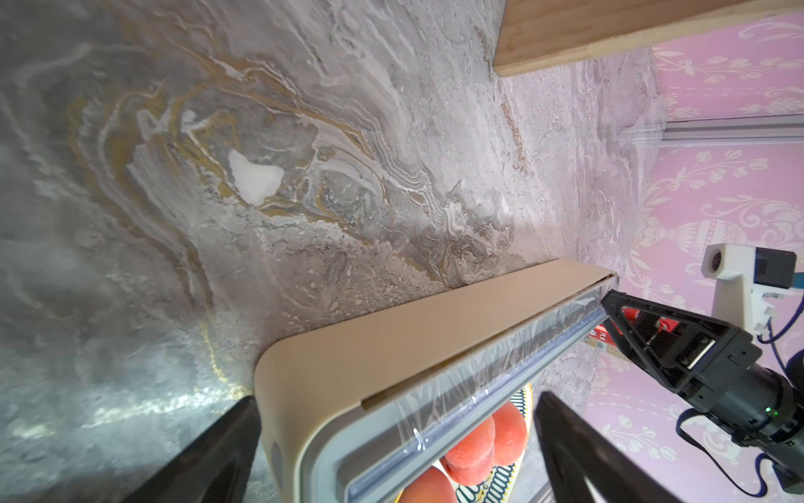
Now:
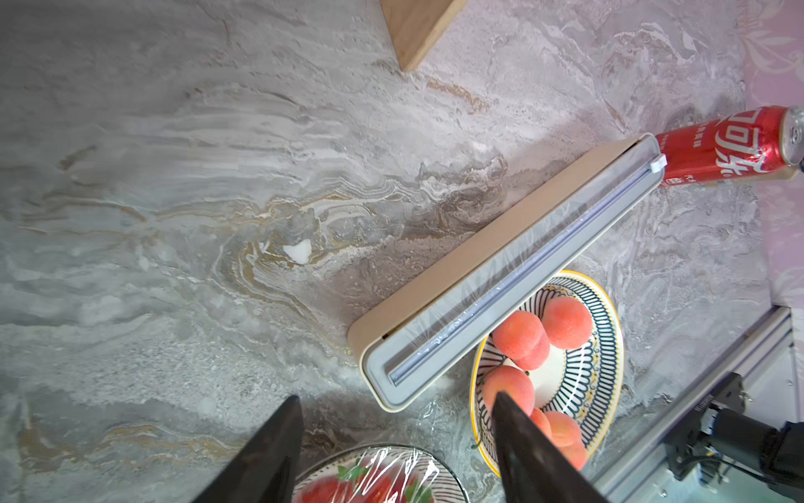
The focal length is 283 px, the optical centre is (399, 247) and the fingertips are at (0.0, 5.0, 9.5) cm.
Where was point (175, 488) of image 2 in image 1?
out of view
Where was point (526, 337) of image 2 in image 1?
[483, 443]
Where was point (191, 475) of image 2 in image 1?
out of view
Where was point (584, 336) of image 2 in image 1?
[517, 455]
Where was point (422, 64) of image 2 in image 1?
[509, 80]
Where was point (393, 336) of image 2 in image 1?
[381, 409]
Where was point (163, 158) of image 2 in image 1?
out of view
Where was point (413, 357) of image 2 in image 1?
[391, 459]
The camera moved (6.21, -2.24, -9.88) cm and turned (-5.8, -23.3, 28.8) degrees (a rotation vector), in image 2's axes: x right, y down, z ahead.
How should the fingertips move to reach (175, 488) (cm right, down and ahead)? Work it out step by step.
Same point in image 1: out of view, so can't triangulate
Depth by eye: about 20.6 cm
Right of the camera: about -16.4 cm
Down from the camera: about 16.6 cm
From the fingertips = (right, down, depth) - fingertips = (-16.4, 16.6, 20.6) - (0.0, 5.0, 9.5) = (-16.4, 11.6, 11.1) cm
Between the fingers? no
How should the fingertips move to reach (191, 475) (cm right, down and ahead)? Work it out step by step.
Same point in image 1: out of view, so can't triangulate
Depth by eye: about 20.9 cm
Right of the camera: about -15.4 cm
Down from the camera: about 15.9 cm
From the fingertips = (right, down, depth) - fingertips = (-15.4, 15.9, 20.9) - (0.0, 5.0, 9.5) = (-15.4, 10.9, 11.4) cm
Between the fingers? no
